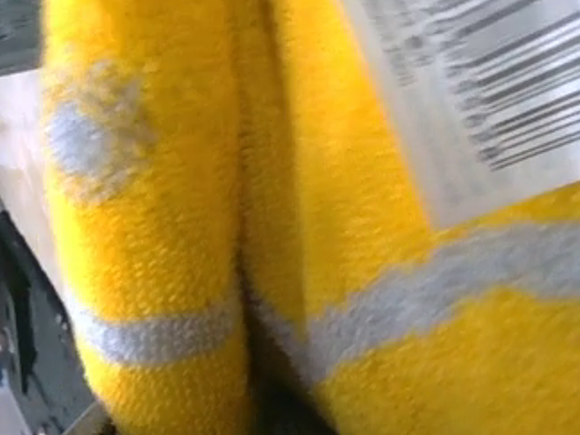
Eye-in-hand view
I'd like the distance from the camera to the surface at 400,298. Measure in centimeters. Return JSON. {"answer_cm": 9.9}
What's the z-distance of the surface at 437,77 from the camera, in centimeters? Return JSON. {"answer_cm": 9.1}
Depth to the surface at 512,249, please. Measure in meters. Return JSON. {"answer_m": 0.089}
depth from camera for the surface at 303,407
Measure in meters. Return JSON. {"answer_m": 0.121}
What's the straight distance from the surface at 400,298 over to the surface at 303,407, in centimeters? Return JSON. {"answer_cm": 3.2}
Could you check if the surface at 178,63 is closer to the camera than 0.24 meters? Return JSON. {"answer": true}
